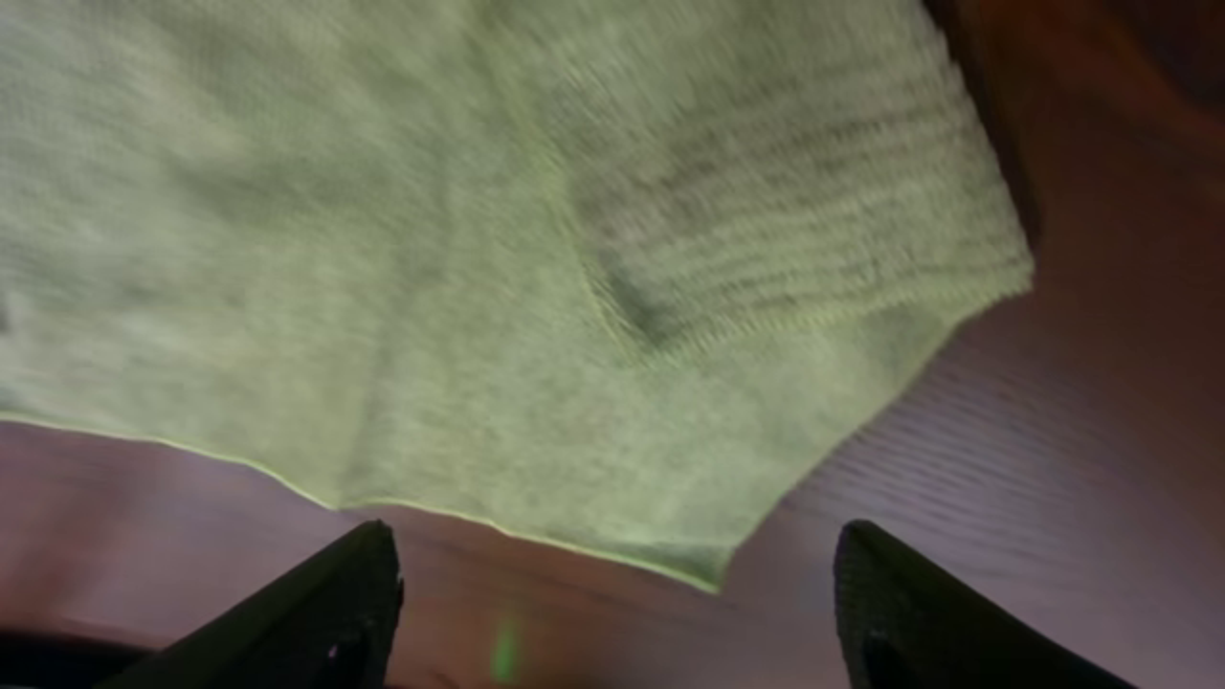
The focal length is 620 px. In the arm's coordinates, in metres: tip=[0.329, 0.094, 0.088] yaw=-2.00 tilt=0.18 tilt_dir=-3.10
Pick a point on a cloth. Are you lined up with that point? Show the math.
Cloth: pixel (508, 265)
Where the gripper would land: (579, 268)
Error right in the image ≈ -0.021 m
Error up in the image ≈ 0.002 m
Image right, in the arm's axes = (cos(yaw), sin(yaw)) = (cos(-2.00), sin(-2.00)) = (-0.416, -0.909)
Image up, in the arm's axes = (-sin(yaw), cos(yaw)) = (0.909, -0.416)
Move = error right × image right + error up × image up = -0.021 × (-0.416, -0.909) + 0.002 × (0.909, -0.416) = (0.011, 0.018) m
Target = tip + move = (0.329, 0.094) + (0.011, 0.018) = (0.340, 0.112) m
Distance to move = √(0.011² + 0.018²) = 0.021 m
Lined up (within 0.02 m)? 0.021 ≥ 0.02, so no
